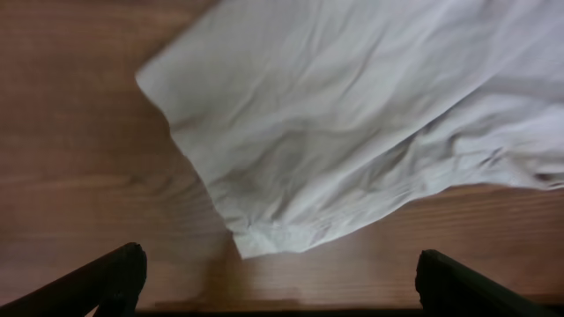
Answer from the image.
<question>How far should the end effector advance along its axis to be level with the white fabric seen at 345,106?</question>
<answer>211 mm</answer>
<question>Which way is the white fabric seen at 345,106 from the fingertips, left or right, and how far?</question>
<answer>63 mm right</answer>
